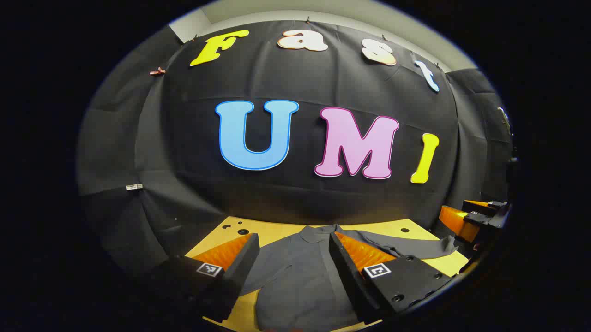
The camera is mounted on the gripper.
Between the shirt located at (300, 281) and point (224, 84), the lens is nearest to the shirt located at (300, 281).
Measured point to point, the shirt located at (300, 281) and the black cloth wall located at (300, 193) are 400 millimetres apart.
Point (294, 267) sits 372 millimetres from the camera.
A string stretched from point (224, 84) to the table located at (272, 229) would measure 758 millimetres.
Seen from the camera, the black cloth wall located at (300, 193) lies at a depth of 622 millimetres.
